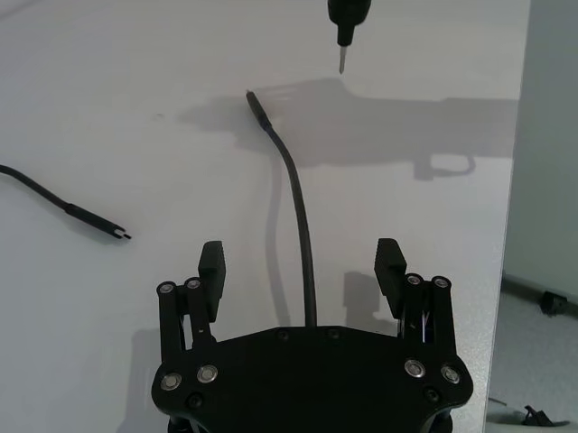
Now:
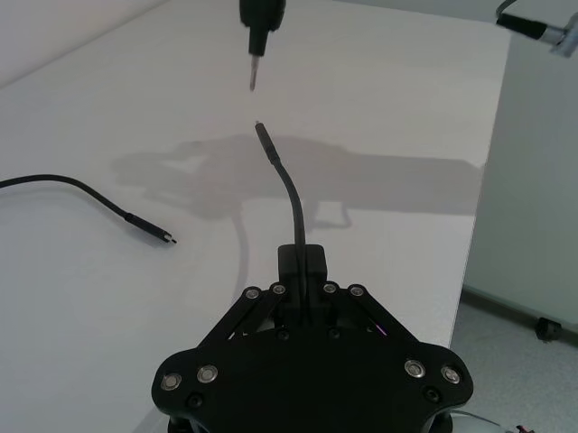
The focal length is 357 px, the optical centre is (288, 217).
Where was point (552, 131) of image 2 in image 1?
[565, 93]
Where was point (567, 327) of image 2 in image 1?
[573, 300]
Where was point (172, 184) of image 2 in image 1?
[129, 165]
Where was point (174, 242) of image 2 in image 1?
[128, 237]
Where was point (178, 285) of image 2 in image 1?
[131, 294]
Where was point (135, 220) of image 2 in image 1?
[78, 212]
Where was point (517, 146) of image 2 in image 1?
[525, 112]
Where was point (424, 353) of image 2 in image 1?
on the gripper
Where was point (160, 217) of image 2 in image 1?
[112, 207]
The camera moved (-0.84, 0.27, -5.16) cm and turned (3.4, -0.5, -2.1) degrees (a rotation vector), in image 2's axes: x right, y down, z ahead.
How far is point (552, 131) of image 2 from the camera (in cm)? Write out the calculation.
Same point in image 1: (565, 93)
Lens distortion: small
Corrected for the turn = (565, 93) rotated by (-3.4, 0.5, 2.1) degrees = (569, 126)
Shift in x = 569 - 552 = 17 px
Pixels from centre = 569 - 288 = 281 px
Depth = (focal length * move right - pixels from centre * move ahead) / shift = (357 * (-0.84) - 281 * (-5.16)) / 17 = (-299.88 - (-1449.96)) / 17 = 1150.08 / 17 = 67.7 cm
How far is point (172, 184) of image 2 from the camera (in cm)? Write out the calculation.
Same point in image 1: (129, 165)
Lens distortion: small
Corrected for the turn = (129, 165) rotated by (-3.4, 0.5, 2.1) degrees = (135, 181)
Shift in x = 135 - 172 = -37 px
Pixels from centre = 135 - 288 = -153 px
Depth = (focal length * move right - pixels from centre * move ahead) / shift = (357 * (-0.84) - (-153) * (-5.16)) / (-37) = (-299.88 - 789.48) / (-37) = -1089.36 / (-37) = 29.4 cm
